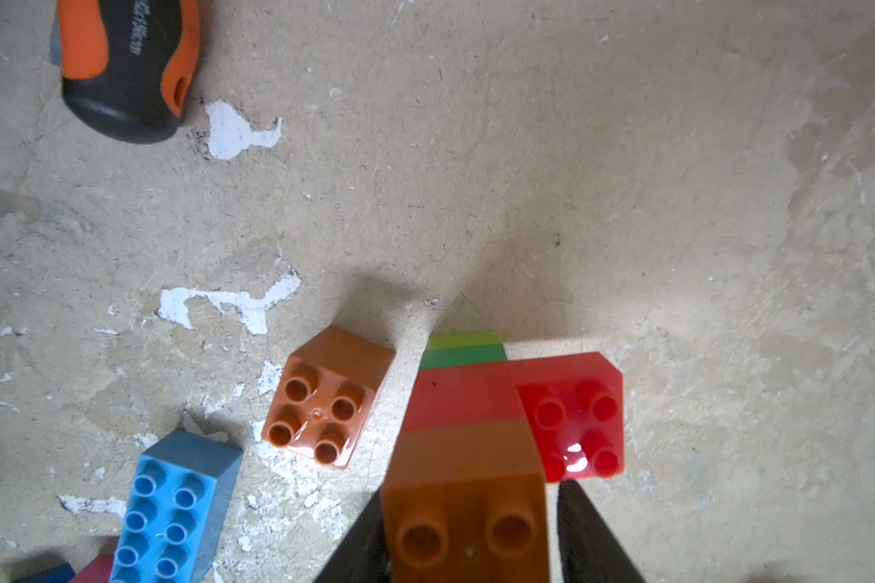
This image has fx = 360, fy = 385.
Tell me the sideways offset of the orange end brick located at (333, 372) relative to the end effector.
left by 4.9cm
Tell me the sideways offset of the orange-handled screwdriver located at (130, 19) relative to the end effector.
left by 10.9cm
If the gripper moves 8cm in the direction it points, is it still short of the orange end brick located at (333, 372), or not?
no
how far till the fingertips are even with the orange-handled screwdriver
about 7.3cm
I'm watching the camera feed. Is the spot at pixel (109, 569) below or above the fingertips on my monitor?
below
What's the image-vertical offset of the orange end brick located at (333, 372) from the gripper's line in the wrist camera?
up by 1.1cm
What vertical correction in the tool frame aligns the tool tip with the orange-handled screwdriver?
up by 10.9cm
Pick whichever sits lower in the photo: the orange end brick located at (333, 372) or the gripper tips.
the gripper tips
